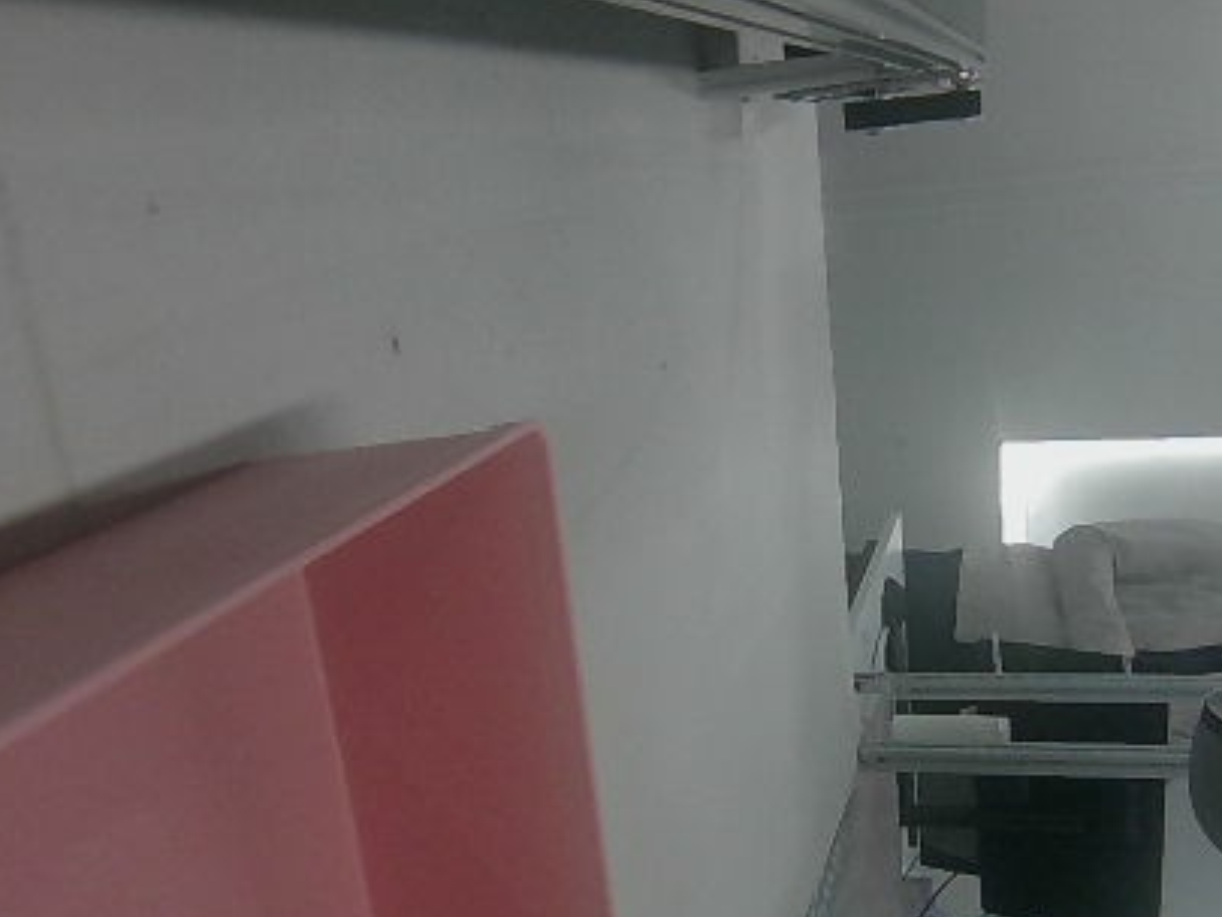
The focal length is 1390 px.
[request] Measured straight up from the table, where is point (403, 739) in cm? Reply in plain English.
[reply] Point (403, 739) is 3.1 centimetres above the table.
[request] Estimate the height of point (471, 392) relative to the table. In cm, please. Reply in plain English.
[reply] Measured up from the table, point (471, 392) is at 0.0 centimetres.
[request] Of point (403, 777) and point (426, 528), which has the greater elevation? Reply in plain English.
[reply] Of point (403, 777) and point (426, 528), point (426, 528) is higher.
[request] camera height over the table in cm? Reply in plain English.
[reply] The lens's height over the table is 28.6 centimetres.
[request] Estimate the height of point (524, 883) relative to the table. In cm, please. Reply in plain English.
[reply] Measured up from the table, point (524, 883) is at 7.1 centimetres.
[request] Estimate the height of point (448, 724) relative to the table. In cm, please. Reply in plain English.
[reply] Point (448, 724) is 5.0 centimetres above the table.
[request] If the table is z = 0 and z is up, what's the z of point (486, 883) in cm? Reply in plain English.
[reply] Point (486, 883) is 5.5 centimetres above the table.
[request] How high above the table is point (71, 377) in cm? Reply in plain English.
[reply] Relative to the table, the height of point (71, 377) is 0.0 centimetres.
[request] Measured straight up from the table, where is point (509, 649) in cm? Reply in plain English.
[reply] Point (509, 649) is 8.0 centimetres above the table.
